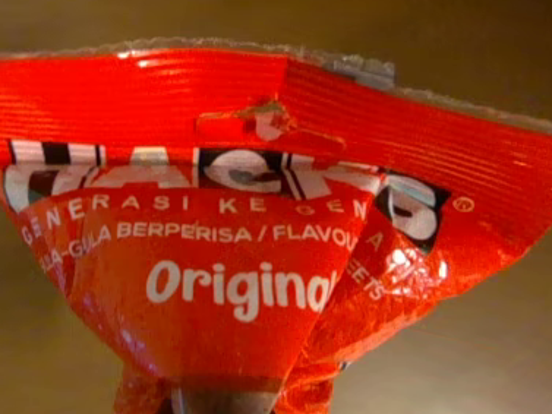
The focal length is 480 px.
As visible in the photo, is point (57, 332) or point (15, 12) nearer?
point (57, 332)

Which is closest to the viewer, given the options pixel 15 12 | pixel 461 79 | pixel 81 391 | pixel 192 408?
pixel 192 408

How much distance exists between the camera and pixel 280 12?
30.1cm

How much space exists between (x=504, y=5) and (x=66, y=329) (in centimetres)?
33.7

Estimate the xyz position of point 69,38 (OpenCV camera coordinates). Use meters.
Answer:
(-0.123, -0.101, 0.272)

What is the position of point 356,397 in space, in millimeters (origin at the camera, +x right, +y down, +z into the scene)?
(41, 100, 253)

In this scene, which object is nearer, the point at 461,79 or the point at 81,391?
the point at 81,391

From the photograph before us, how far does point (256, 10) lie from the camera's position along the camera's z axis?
0.979 feet

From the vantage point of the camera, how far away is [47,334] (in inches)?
8.96

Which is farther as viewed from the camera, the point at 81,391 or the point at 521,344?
the point at 521,344

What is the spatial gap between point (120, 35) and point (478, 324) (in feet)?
0.864

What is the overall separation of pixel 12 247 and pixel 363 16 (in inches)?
9.92

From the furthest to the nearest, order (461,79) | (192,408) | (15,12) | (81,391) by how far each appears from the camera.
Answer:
1. (461,79)
2. (15,12)
3. (81,391)
4. (192,408)

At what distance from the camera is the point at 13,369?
21.8cm

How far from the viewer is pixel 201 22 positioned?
0.289 meters

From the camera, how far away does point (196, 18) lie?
0.949 feet

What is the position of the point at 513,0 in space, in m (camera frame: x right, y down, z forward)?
(0.154, -0.135, 0.336)

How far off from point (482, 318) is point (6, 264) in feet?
0.851

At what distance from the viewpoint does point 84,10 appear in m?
0.278

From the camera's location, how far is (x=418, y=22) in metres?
0.317

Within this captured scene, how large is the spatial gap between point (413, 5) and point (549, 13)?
3.64 inches

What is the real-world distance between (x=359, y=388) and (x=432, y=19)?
0.231 m

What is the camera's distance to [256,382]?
0.229 feet
